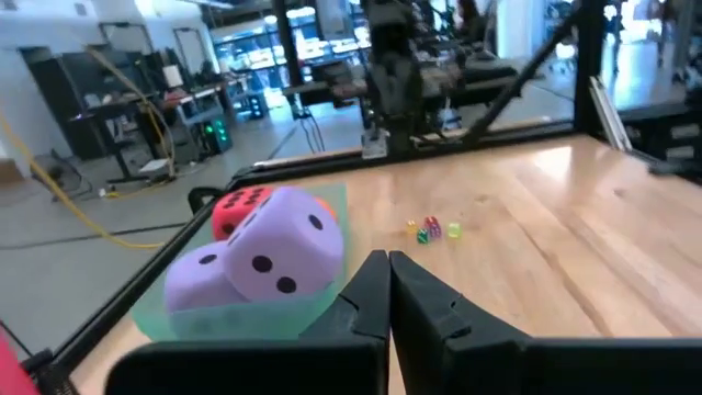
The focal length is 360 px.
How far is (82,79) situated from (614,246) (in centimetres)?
475.9

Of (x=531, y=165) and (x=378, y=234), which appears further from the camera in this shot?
(x=531, y=165)

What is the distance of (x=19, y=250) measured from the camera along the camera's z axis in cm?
283.7

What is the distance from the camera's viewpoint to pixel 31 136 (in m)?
4.14

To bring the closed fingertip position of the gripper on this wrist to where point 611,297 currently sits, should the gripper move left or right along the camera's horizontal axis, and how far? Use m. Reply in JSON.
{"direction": "right", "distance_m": 0.222}

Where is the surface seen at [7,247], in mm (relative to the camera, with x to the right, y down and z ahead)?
(-2919, 389, 2961)

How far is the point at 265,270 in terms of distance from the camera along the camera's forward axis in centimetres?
31.0

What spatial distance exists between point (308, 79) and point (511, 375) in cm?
124.4

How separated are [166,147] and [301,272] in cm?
437.8

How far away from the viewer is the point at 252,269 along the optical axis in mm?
312

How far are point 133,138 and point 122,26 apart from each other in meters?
1.47

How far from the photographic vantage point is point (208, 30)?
15.151ft

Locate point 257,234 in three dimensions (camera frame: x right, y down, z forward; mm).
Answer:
(-82, 28, 301)

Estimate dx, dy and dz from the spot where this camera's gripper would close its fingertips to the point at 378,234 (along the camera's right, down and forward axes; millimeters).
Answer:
(25, 27, 385)

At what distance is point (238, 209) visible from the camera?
0.45 m

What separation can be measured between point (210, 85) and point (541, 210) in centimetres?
491.0

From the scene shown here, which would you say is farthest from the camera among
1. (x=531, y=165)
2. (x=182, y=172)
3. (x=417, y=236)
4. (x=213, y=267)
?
(x=182, y=172)

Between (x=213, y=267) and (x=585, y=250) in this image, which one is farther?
(x=585, y=250)

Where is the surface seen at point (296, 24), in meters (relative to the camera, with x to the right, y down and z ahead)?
(-0.182, -0.563, 1.128)

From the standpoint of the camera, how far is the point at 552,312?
1.034ft

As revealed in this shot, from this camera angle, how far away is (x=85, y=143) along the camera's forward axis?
441.6cm

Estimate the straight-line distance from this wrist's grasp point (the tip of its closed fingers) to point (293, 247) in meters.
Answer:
0.20

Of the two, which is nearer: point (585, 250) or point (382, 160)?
point (585, 250)

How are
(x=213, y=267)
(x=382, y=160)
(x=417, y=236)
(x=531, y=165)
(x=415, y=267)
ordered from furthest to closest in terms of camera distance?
1. (x=382, y=160)
2. (x=531, y=165)
3. (x=417, y=236)
4. (x=213, y=267)
5. (x=415, y=267)

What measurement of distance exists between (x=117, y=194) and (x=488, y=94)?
3943mm

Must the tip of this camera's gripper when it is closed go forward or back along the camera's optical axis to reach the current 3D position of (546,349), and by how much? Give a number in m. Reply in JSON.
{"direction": "back", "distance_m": 0.075}

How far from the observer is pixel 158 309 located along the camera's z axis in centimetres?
33.6
